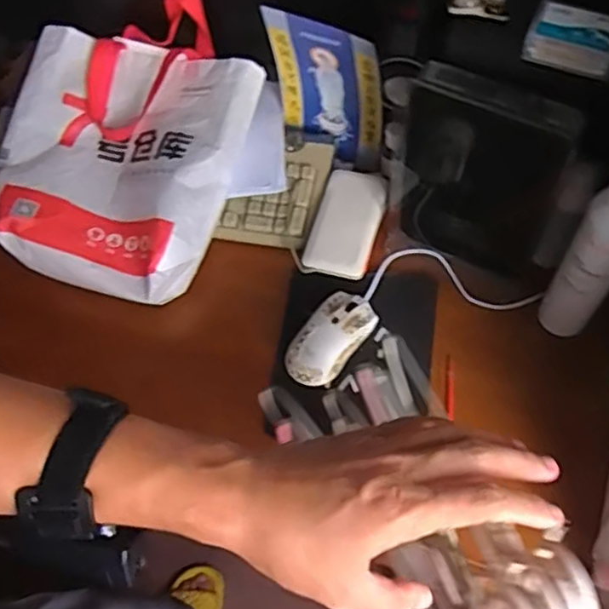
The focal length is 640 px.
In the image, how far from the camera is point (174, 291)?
76.9 cm

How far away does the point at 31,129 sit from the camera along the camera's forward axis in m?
0.815

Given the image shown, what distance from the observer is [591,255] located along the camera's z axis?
594 millimetres

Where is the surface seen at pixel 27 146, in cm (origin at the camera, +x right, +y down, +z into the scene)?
(-33.7, -19.2, 81.0)

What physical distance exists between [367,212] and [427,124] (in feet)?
0.470

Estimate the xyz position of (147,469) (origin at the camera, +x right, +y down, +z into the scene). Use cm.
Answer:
(-7.7, 8.2, 31.6)

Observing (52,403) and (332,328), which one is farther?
(332,328)

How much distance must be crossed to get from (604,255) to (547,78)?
0.620 ft

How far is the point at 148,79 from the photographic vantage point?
0.852 m

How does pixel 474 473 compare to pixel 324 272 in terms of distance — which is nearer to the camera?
pixel 474 473

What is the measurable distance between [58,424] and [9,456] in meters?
0.026

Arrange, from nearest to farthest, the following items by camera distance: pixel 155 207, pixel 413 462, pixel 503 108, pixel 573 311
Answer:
pixel 413 462 < pixel 503 108 < pixel 573 311 < pixel 155 207

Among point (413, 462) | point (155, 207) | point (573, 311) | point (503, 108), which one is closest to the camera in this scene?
point (413, 462)

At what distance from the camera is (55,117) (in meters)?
0.818

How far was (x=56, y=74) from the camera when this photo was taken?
0.827 metres

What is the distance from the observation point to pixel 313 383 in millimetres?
716

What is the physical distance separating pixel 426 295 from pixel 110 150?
0.433 meters

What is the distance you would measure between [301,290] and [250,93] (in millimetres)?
244

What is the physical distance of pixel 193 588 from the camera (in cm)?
129.6

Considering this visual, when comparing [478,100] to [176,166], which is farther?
[176,166]

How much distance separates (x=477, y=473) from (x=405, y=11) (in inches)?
19.99

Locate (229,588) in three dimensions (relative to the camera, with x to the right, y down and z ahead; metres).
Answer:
(-0.158, 0.603, 1.337)

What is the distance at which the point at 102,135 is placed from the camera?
2.716 feet
